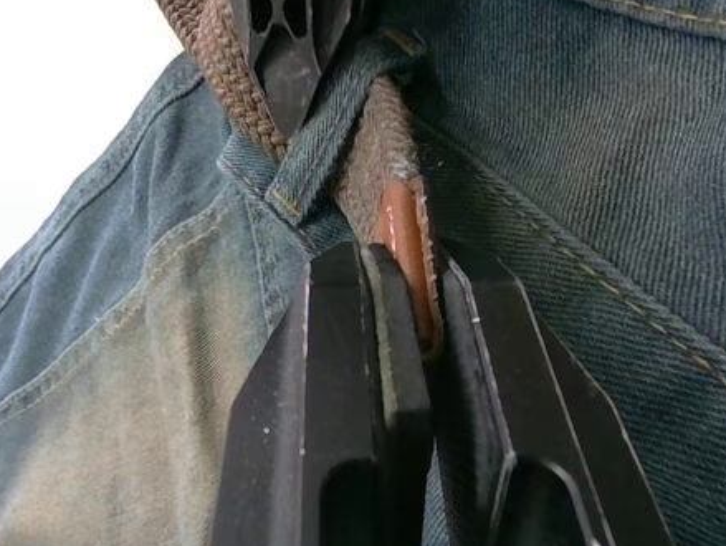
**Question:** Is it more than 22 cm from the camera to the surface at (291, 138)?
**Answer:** No.

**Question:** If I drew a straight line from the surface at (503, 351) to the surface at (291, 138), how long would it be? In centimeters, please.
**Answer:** The distance is about 8.9 cm.

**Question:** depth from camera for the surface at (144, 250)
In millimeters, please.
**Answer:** Estimated at 240 mm.

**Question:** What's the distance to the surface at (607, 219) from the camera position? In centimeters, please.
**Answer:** 11.7 cm from the camera.

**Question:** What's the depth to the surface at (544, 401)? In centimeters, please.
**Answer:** Approximately 6.4 cm.

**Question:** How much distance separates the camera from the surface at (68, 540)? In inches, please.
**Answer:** That's 9.5 in.

